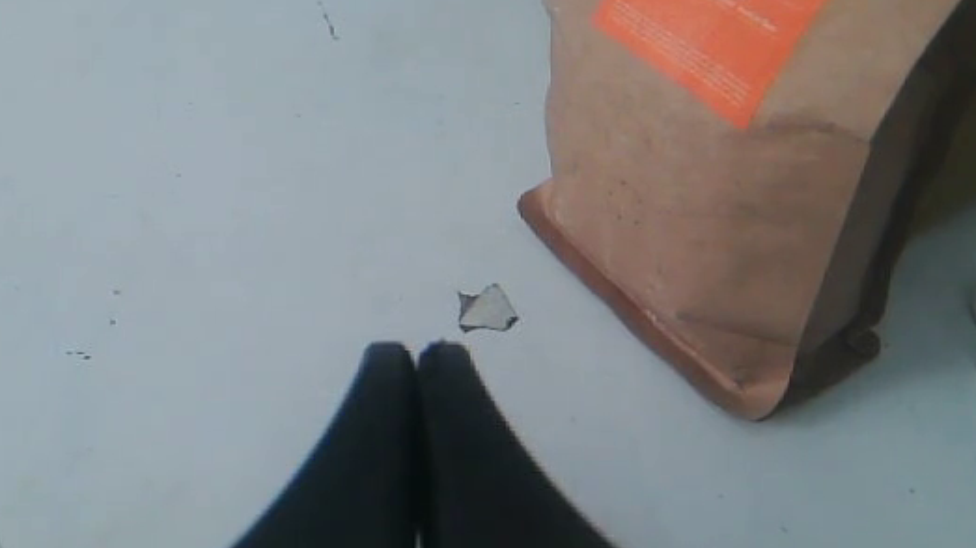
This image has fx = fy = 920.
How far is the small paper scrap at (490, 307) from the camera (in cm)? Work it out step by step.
True size ≈ 1.8 cm
Edges: (459, 309), (511, 306)
Size in the image = √((511 - 459)² + (309 - 306)²) = 52 px
Distance from the camera = focal length × true size / size in the image = 920 × 1.8 / 52 = 31.8 cm
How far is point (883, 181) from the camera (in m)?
0.228
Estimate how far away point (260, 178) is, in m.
0.385
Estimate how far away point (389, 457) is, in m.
0.087
